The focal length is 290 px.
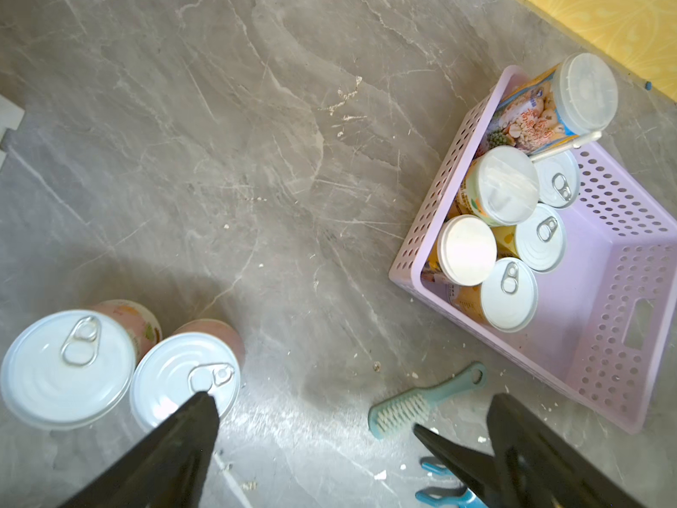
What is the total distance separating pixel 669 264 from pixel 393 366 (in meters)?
0.383

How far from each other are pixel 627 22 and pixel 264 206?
0.620 meters

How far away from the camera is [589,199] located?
0.387 metres

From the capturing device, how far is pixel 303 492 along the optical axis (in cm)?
30.4

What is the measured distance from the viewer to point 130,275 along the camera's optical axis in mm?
270

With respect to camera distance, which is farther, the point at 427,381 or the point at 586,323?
the point at 586,323

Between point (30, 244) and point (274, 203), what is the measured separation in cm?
20.6

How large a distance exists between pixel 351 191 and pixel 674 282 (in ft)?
1.385

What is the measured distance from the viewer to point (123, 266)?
0.269 meters

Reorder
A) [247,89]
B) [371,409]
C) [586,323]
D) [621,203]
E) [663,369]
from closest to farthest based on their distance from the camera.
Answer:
[247,89] → [371,409] → [621,203] → [586,323] → [663,369]

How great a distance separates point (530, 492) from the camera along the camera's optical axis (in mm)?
79

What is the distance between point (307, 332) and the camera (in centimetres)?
31.0

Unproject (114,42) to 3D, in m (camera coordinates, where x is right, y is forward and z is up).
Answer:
(-0.211, 0.272, 0.187)

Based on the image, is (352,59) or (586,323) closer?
(352,59)

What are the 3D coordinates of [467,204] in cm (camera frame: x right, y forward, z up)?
(13.6, 29.4, 4.9)

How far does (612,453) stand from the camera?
0.420 meters

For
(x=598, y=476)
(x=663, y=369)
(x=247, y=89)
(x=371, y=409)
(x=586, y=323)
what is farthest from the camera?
(x=663, y=369)

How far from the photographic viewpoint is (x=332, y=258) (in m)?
0.320

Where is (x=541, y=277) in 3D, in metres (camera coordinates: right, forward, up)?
(0.286, 0.394, -0.031)

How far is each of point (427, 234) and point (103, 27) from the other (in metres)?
0.353

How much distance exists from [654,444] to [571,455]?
0.632 m

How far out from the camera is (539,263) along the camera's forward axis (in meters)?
0.319

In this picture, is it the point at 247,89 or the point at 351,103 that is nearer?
the point at 247,89
